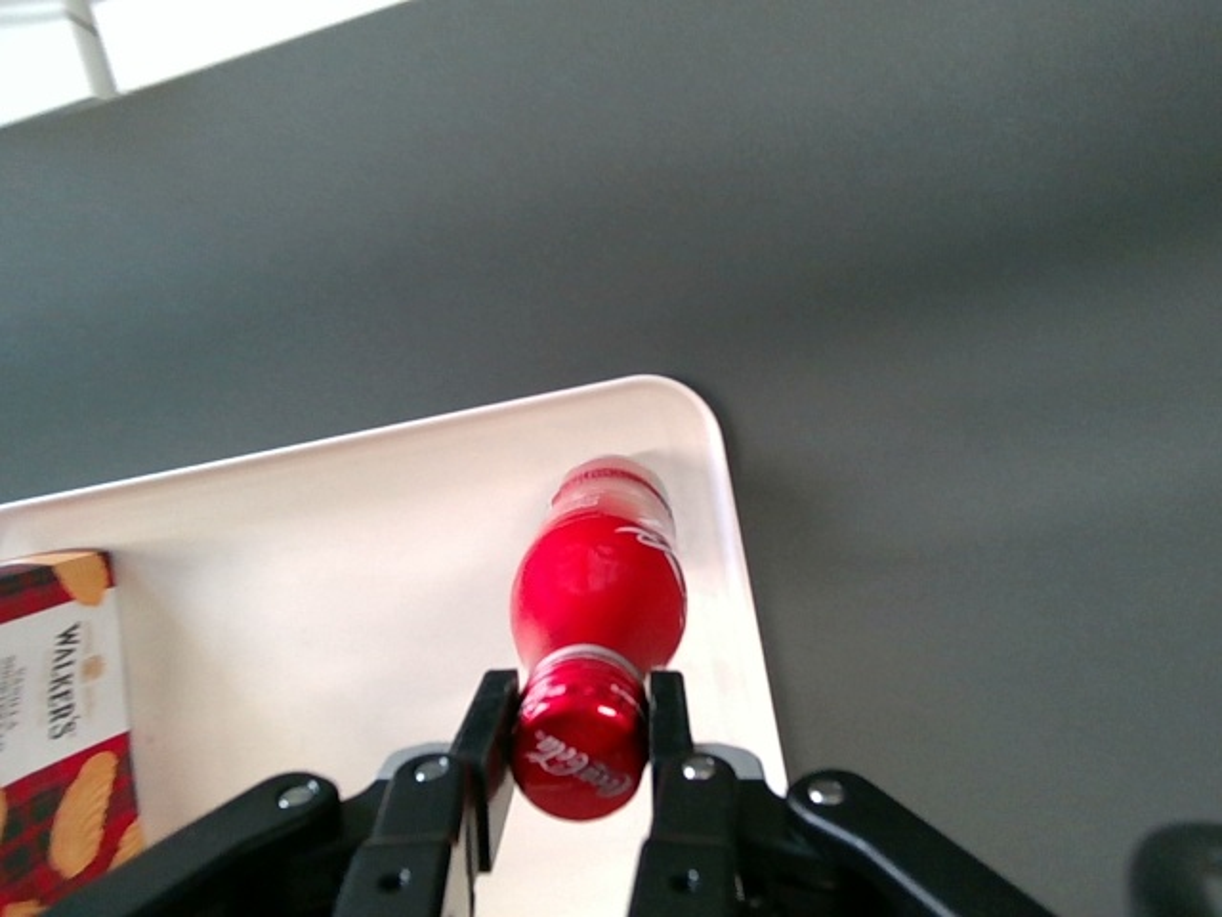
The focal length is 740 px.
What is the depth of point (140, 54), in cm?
34.4
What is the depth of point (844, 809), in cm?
9.6
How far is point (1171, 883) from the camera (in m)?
0.336
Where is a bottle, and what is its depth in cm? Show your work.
Position in the image: (600, 589)
Endpoints: (514, 639), (680, 639)
Size in pixels = 680 − 514 = 166 px
Real size ≈ 4.1 cm
Depth = focal length × real size / size in pixels = 740 × 4.1 / 166 = 18.3 cm
